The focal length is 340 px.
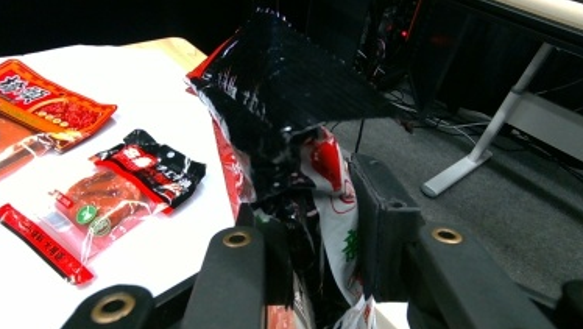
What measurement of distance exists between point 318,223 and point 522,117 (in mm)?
1607

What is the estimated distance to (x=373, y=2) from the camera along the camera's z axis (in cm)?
143.4

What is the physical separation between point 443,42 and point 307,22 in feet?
1.979

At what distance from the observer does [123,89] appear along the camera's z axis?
46.9 centimetres

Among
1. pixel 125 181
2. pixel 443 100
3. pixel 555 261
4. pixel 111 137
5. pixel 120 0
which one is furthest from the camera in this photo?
pixel 443 100

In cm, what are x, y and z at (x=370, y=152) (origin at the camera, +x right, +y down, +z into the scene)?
(36.4, -5.8, 157.1)

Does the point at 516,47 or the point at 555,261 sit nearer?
the point at 555,261

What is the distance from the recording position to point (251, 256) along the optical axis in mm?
65

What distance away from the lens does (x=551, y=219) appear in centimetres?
139.0

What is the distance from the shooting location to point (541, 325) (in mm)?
48

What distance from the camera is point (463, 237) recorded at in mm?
69

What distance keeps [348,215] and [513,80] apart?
195.8 cm

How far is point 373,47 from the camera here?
1.692 m

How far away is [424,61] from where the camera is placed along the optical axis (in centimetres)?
169.8

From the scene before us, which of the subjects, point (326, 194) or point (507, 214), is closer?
point (326, 194)

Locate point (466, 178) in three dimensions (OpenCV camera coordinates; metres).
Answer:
(0.778, 0.062, 1.502)

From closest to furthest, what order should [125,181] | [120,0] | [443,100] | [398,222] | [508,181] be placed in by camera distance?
[398,222], [125,181], [120,0], [508,181], [443,100]

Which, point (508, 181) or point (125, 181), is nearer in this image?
point (125, 181)

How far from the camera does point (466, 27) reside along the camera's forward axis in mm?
1276

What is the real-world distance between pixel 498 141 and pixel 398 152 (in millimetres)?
610

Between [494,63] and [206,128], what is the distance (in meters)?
1.703

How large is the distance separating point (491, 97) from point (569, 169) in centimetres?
50.4

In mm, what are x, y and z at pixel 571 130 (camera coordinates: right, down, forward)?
(1054, -129, 1267)
